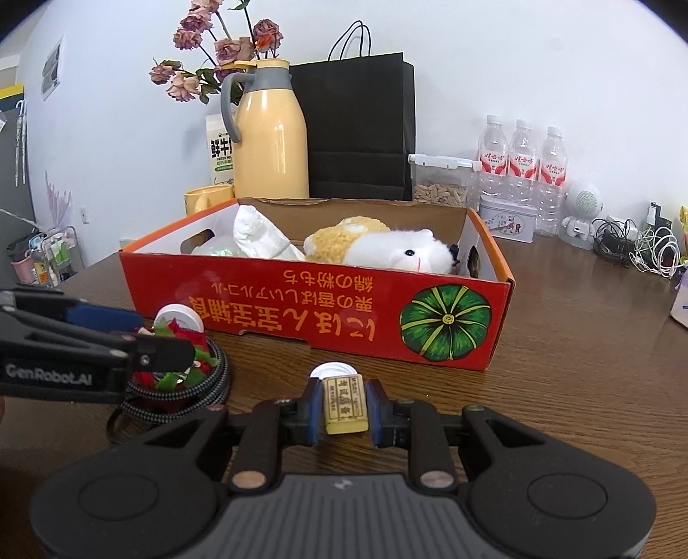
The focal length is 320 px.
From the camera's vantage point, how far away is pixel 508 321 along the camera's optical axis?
0.883 feet

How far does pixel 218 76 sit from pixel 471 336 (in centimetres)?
65.3

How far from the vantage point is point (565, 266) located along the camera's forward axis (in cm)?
40.4

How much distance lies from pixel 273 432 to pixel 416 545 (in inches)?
1.90

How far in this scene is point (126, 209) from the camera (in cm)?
104.3

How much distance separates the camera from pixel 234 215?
0.420 meters

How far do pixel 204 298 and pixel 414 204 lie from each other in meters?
0.272

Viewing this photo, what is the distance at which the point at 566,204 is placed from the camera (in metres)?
0.503

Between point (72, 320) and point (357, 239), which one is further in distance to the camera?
point (357, 239)

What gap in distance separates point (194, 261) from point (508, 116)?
0.631 meters

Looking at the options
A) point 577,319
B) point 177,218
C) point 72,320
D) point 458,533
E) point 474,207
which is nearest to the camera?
point 458,533

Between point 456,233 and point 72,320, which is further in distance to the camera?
point 456,233

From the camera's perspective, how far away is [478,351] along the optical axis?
7.96 inches

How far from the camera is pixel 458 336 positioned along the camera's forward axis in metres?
0.200

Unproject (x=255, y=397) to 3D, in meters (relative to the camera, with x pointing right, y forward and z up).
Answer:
(-0.057, 0.194, -0.056)

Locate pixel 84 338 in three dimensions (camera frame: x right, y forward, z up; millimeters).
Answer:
(-99, 92, -11)

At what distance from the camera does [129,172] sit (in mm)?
948

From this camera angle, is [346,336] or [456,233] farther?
[456,233]

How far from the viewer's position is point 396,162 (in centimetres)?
53.2

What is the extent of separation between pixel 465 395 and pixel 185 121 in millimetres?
1032

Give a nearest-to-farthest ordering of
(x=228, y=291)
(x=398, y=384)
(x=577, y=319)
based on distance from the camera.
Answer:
(x=398, y=384), (x=228, y=291), (x=577, y=319)

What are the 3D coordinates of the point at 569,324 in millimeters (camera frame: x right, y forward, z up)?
(226, 263, -14)

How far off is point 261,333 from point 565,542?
0.246 m
